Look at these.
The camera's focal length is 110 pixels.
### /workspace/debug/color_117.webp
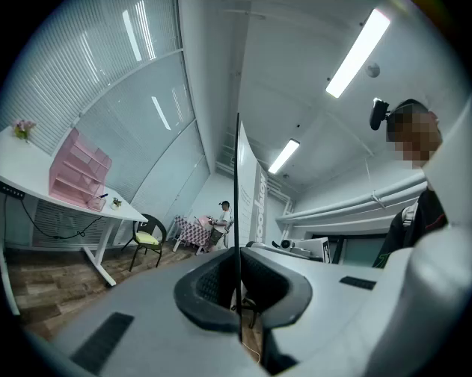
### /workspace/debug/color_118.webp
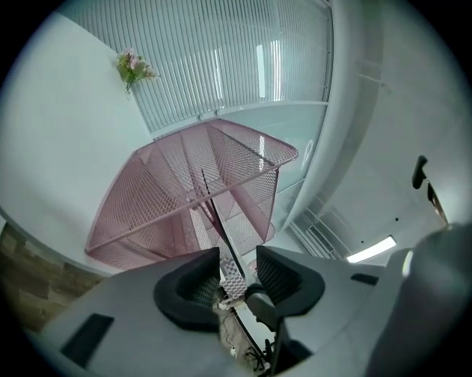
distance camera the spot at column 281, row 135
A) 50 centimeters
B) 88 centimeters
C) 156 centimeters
B) 88 centimeters

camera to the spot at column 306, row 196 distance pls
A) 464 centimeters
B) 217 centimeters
B) 217 centimeters

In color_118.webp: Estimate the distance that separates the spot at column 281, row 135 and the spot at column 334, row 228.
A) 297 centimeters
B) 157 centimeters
A) 297 centimeters

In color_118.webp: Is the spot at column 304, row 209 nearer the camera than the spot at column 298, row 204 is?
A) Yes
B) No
B) No

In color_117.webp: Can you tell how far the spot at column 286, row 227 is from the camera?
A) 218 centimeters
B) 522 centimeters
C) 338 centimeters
C) 338 centimeters

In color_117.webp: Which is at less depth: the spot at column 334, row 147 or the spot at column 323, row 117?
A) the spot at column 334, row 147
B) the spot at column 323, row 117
B) the spot at column 323, row 117

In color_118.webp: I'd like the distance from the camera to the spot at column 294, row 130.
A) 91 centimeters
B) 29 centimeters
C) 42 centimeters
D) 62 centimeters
A) 91 centimeters

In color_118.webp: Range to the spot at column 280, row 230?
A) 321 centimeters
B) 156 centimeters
A) 321 centimeters

